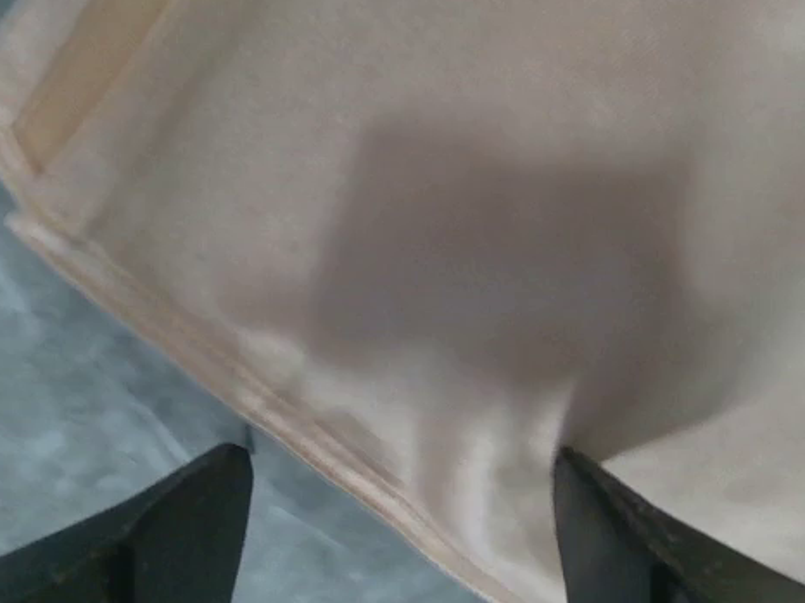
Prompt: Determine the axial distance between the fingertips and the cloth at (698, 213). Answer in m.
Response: 0.015m

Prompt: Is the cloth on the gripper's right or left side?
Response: right

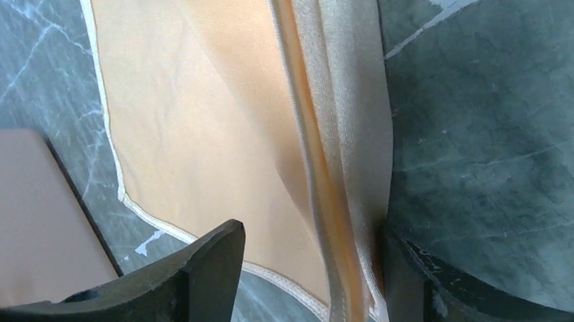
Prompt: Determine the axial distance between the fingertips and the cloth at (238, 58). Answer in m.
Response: 0.069m

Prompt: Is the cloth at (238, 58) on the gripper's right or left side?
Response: left

